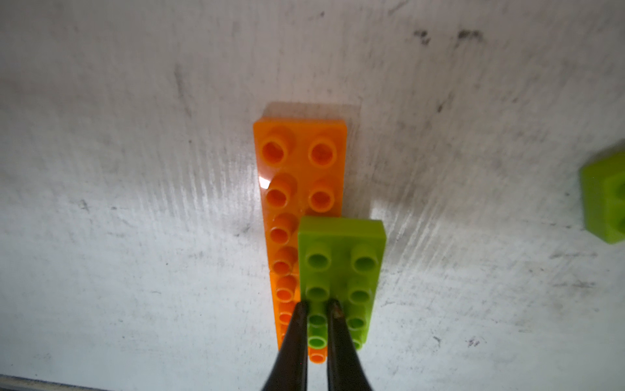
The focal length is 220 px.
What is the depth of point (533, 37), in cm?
7.2
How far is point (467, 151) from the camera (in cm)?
8.8
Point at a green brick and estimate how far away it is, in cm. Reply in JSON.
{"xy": [342, 257], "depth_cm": 8.2}
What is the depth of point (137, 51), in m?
0.075
